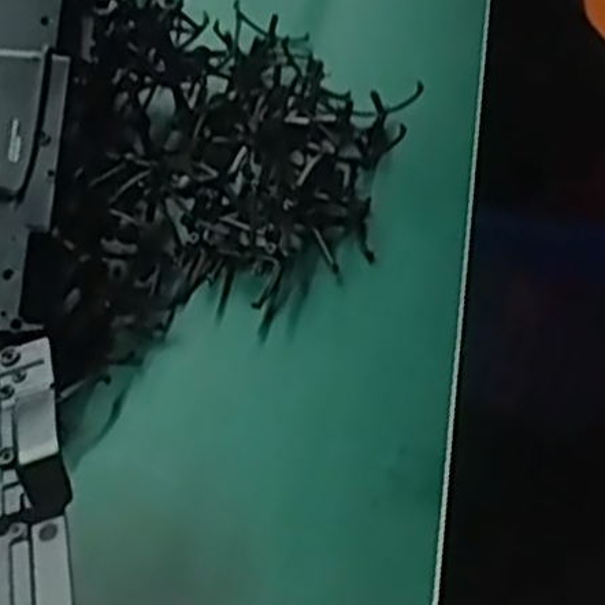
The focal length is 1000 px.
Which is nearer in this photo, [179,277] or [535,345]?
[179,277]

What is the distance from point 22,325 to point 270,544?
13.4cm

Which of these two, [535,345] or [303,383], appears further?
[535,345]

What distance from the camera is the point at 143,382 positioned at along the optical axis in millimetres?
441

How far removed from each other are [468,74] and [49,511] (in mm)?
449

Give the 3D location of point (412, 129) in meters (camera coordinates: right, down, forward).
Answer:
(0.063, -0.099, 0.569)

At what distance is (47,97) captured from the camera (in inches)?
17.43

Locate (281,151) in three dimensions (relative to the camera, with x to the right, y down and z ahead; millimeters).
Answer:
(-11, -80, 529)

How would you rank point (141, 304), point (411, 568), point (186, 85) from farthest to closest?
1. point (186, 85)
2. point (141, 304)
3. point (411, 568)

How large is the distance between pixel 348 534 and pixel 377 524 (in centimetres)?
1.2

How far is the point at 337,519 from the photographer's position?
1.252 ft

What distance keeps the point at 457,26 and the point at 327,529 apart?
1.500 ft

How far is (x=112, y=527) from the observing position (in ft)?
1.266

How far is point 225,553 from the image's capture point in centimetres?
37.7

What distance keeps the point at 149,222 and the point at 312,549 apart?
0.636 feet

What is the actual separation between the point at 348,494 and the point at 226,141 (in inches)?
9.31

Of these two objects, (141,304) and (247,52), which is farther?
(247,52)

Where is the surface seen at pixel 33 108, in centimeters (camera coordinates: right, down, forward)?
(-11.8, -8.5, 44.1)

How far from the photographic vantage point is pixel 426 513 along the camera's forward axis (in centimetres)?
38.2

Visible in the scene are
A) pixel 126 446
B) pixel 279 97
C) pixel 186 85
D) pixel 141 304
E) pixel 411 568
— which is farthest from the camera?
pixel 186 85

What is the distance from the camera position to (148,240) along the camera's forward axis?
19.09 inches

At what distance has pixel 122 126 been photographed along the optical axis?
557 mm

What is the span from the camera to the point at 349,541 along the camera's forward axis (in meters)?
0.376
